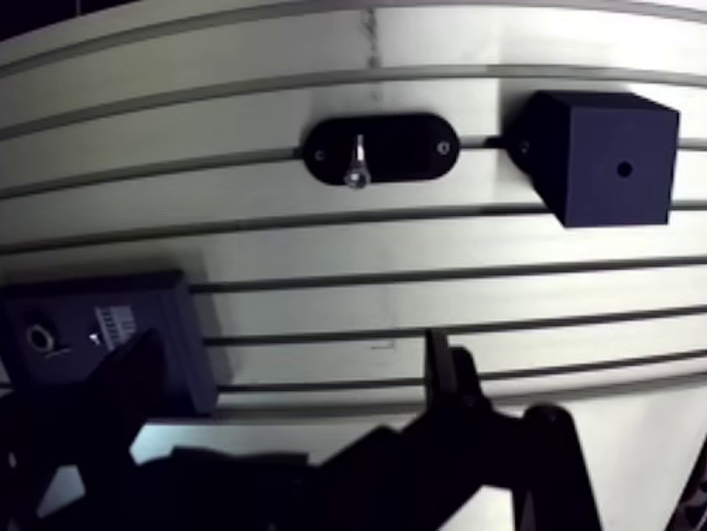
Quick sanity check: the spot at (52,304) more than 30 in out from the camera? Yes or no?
no

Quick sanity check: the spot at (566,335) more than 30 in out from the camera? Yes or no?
no

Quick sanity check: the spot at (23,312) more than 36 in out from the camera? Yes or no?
no

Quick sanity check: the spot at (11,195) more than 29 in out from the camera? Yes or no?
no

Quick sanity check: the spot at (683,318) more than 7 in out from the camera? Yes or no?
yes

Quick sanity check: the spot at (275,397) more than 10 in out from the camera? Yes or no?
yes

